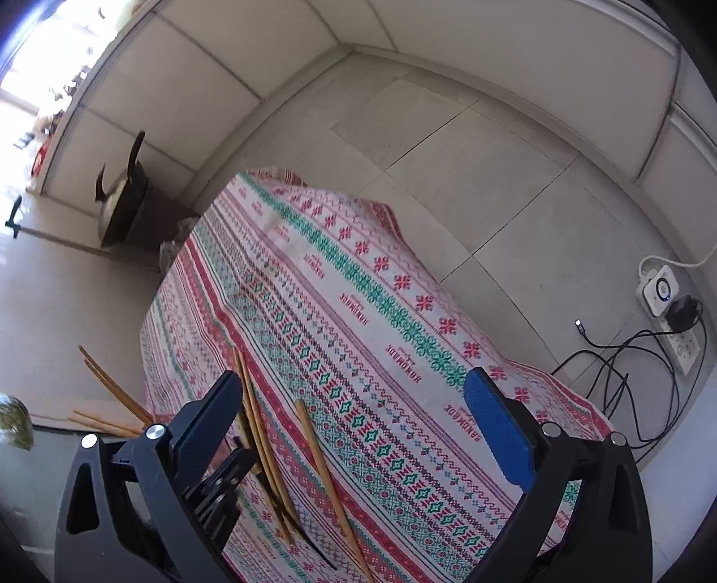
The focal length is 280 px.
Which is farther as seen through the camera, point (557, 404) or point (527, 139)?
point (527, 139)

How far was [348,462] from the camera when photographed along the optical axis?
0.739 feet

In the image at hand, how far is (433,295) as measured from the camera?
23.5 cm

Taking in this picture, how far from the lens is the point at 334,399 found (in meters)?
0.249

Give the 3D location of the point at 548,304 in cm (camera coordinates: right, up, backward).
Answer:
(33.3, -1.3, -38.8)

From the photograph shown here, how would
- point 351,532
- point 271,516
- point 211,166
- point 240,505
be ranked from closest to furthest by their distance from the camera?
point 351,532 → point 271,516 → point 240,505 → point 211,166

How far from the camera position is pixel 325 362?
26.2 centimetres

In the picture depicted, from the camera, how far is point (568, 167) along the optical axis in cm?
40.1

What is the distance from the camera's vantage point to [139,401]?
0.568m

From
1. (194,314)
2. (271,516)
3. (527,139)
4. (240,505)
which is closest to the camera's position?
(271,516)

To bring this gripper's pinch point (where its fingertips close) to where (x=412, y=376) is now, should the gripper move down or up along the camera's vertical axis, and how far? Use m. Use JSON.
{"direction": "down", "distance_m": 0.029}

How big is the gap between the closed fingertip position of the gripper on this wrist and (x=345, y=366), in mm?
125

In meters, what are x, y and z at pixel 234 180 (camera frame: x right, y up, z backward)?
(-0.214, 0.207, -0.431)

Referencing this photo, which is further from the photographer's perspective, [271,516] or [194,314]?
[194,314]

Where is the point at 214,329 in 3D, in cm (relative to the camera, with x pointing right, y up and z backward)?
(-19.3, -4.6, -34.6)

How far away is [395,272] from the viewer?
9.85 inches

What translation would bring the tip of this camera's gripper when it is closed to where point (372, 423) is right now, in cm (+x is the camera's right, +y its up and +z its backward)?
(1.5, -7.6, -9.7)

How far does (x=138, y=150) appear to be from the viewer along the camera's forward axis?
20.05 inches

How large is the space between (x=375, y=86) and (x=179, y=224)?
803 mm

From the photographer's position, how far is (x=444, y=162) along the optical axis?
540 mm

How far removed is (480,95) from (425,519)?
2.796 ft

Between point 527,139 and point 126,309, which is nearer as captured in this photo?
point 527,139

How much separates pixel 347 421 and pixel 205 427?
181mm

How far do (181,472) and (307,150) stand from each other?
869 millimetres

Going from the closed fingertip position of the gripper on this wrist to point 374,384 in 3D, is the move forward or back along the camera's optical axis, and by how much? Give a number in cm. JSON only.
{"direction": "forward", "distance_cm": 10.2}

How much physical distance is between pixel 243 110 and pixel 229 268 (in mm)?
883

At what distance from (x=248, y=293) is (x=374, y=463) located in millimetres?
242
